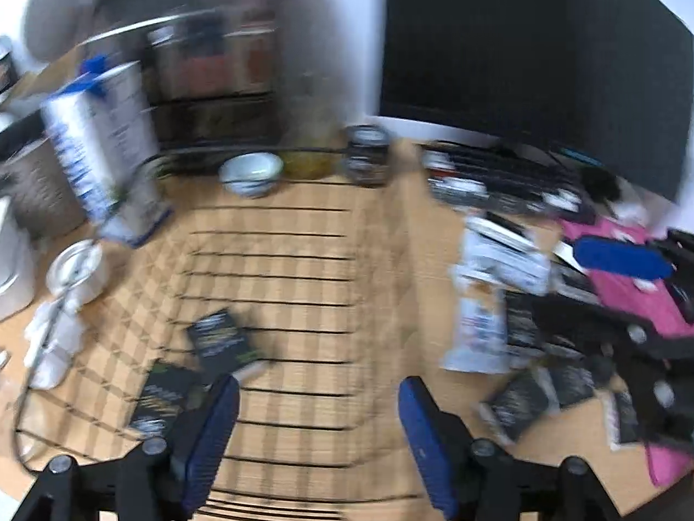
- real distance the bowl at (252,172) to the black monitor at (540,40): 37.0 cm
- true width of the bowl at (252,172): 7.4 cm
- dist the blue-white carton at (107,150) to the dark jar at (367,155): 28.9 cm
